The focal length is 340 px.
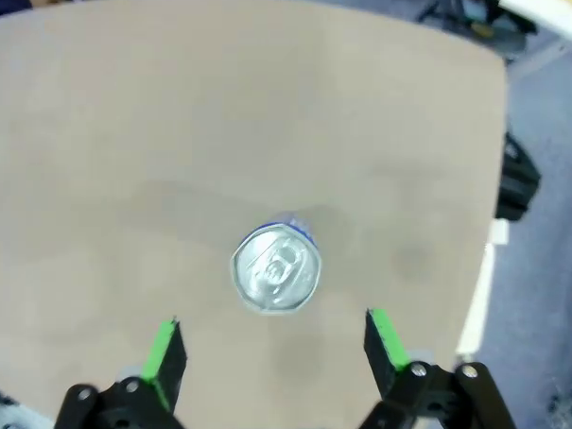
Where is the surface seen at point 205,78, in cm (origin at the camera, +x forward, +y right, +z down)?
(32.0, -8.1, -13.8)

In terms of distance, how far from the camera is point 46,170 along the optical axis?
0.332 meters

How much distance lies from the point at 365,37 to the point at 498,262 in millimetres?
1255

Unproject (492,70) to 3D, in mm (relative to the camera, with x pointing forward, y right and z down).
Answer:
(305, 229, -161)

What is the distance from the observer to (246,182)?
0.321 m

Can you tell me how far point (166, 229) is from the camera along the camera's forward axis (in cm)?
32.7

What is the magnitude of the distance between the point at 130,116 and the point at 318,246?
0.236 metres

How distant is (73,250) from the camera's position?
33.4 cm

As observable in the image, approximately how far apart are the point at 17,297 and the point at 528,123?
5.618 feet

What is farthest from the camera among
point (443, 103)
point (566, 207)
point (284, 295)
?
point (566, 207)

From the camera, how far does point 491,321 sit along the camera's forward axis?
1220mm

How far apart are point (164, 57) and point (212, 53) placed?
0.178 feet

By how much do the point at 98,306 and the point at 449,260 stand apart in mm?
383

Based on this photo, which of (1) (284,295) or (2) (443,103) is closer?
(1) (284,295)

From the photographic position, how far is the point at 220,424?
13.22 inches

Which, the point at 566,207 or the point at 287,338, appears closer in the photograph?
the point at 287,338

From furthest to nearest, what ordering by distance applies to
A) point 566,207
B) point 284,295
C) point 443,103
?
point 566,207 > point 443,103 > point 284,295

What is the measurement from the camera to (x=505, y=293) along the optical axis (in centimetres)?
121.0

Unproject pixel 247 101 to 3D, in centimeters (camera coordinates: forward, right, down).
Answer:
(31.9, -3.8, -11.0)

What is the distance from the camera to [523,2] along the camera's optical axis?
30.6cm

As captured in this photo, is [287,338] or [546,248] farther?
[546,248]

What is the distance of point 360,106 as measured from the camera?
314 mm

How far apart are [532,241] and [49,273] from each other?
1601mm
